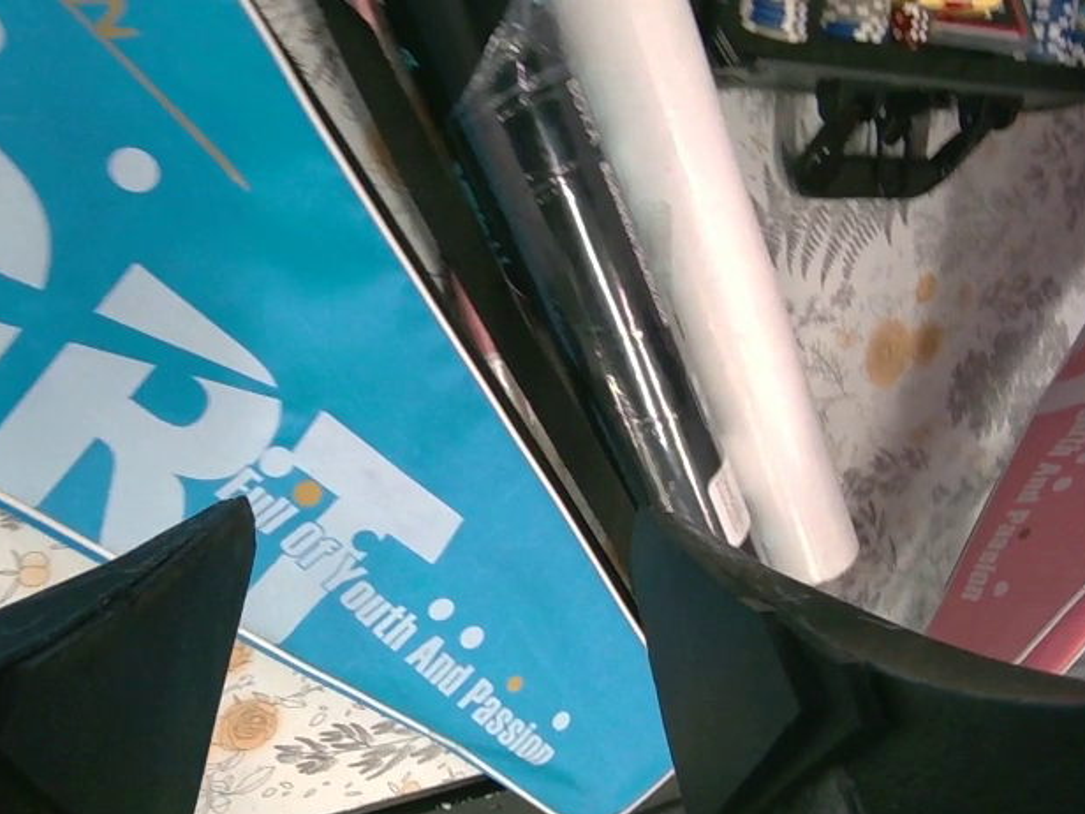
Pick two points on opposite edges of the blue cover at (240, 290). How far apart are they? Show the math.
Real size ≈ 18.5 cm
Opposite edges: (93, 553), (323, 143)
Size in the image = sqrt((323 - 93)^2 + (553 - 143)^2) = 470 px
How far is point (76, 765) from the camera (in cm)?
8.1
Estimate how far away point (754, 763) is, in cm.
8.9
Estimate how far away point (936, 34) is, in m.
0.389
